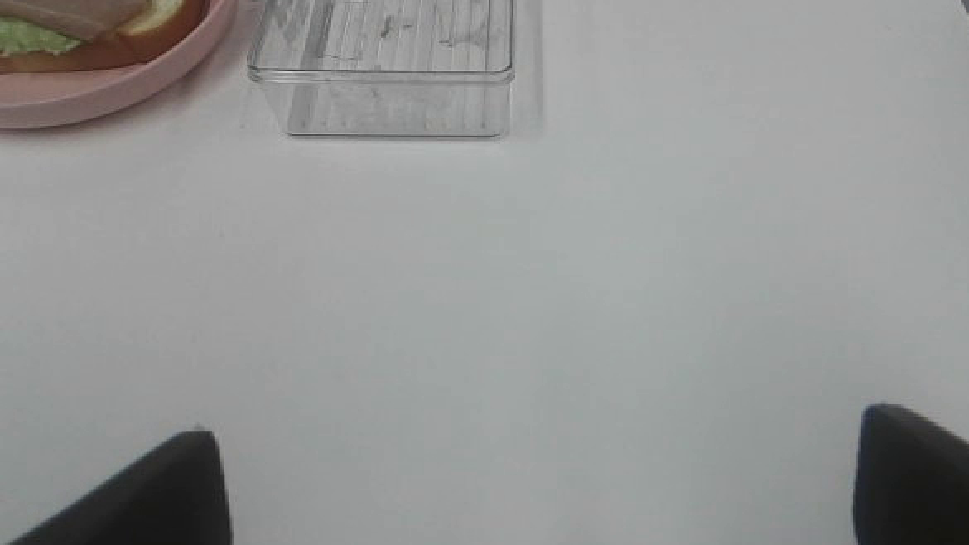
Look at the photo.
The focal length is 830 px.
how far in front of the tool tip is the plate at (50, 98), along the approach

The plate at (50, 98) is 32.8 centimeters ahead.

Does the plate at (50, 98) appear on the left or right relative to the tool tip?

Easy: left.

